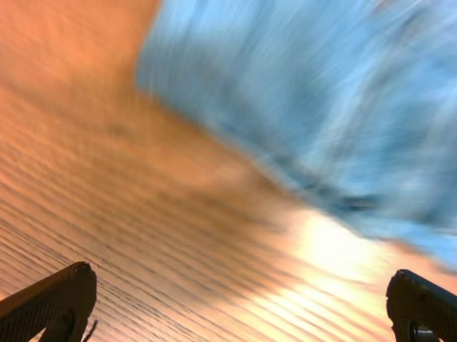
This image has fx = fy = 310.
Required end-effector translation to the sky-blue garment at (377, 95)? right by 10.0 centimeters, up by 2.2 centimeters, forward by 16.2 centimeters
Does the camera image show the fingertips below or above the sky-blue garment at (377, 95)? below
